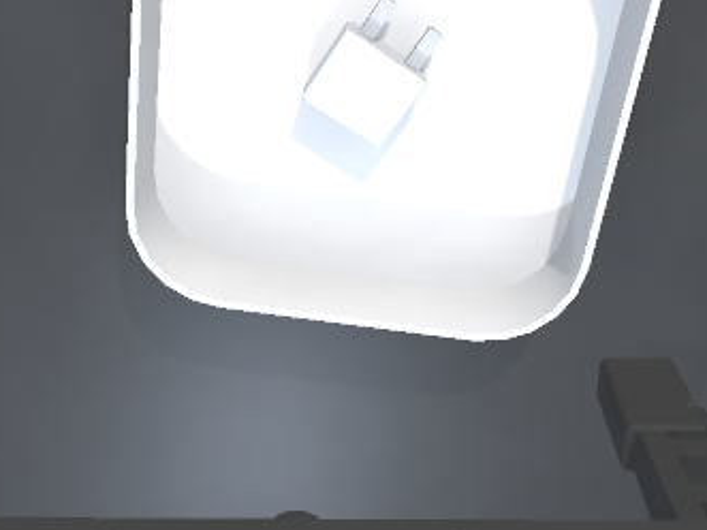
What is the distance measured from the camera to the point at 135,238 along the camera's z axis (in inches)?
16.22

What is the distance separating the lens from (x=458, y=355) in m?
0.48

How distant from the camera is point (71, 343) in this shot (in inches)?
19.13

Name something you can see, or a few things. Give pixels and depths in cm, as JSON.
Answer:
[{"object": "plug", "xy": [370, 78], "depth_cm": 39.7}]

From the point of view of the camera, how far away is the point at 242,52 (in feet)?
1.36

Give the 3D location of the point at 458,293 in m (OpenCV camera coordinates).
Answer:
(0.048, 0.013, 0.457)

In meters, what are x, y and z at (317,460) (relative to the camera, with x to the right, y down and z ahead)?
(-0.018, 0.099, 0.513)

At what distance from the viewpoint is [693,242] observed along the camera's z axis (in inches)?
17.68

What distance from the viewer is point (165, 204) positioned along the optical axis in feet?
1.47

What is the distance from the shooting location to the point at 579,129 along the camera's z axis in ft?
1.39

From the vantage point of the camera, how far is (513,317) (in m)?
0.43
